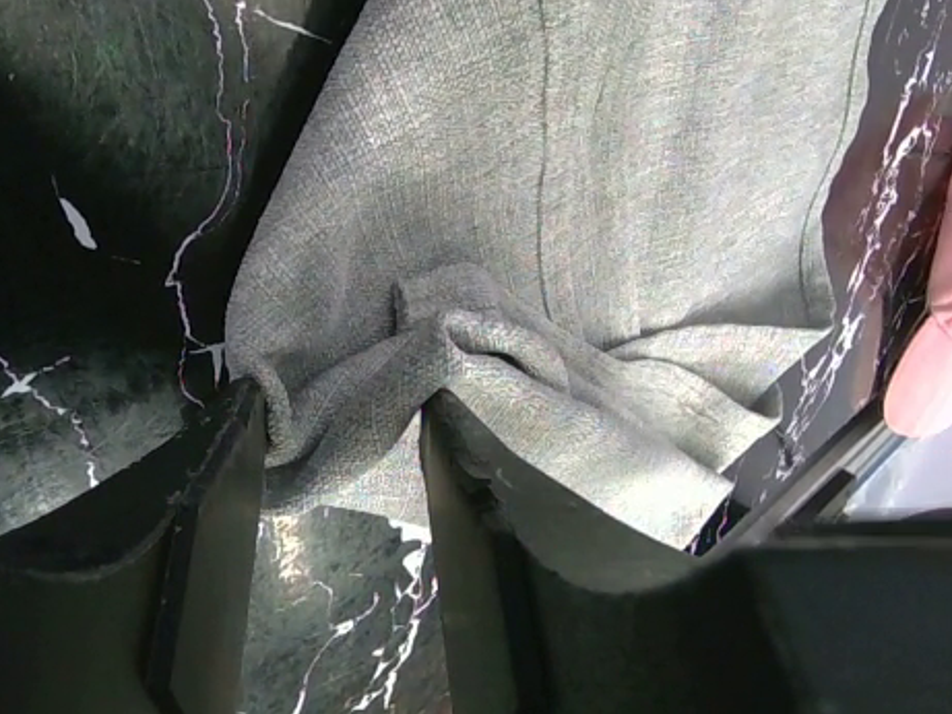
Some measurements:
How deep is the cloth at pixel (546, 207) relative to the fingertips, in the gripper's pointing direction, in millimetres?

66 mm

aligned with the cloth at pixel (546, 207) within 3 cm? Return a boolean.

false

